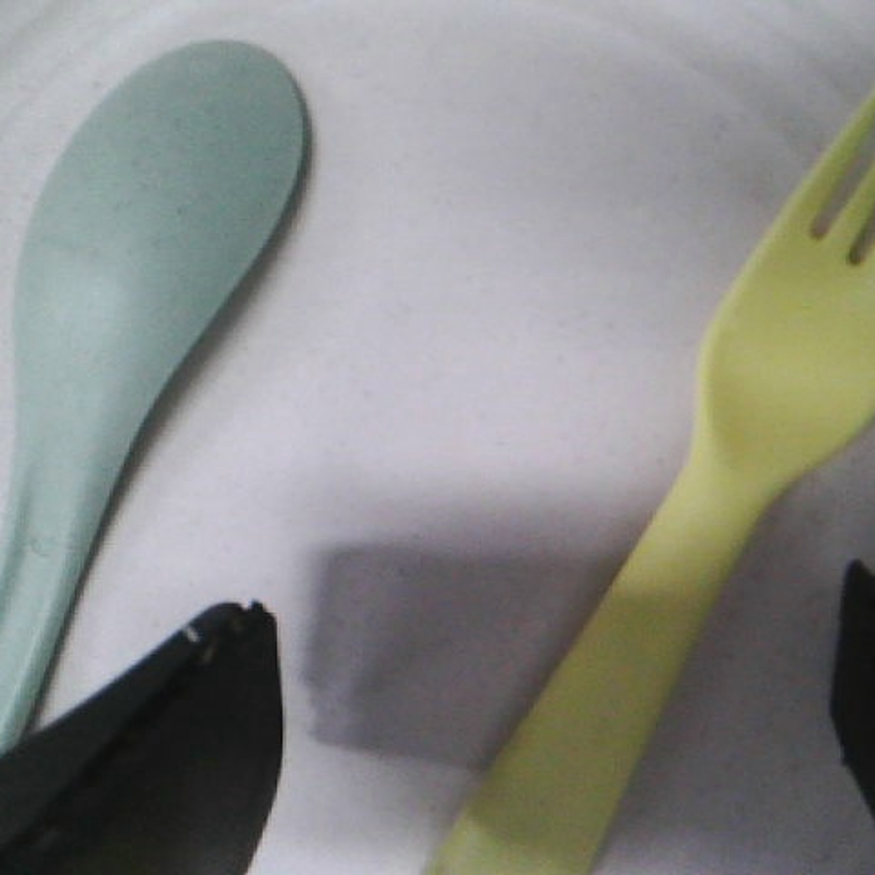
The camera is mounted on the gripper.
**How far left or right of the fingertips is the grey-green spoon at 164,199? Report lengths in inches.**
Left: 2 in

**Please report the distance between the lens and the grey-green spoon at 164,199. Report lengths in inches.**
Roughly 5 in

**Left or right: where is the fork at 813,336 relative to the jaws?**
Right

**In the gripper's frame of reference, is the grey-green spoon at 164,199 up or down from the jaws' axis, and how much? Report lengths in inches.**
Up: 2 in

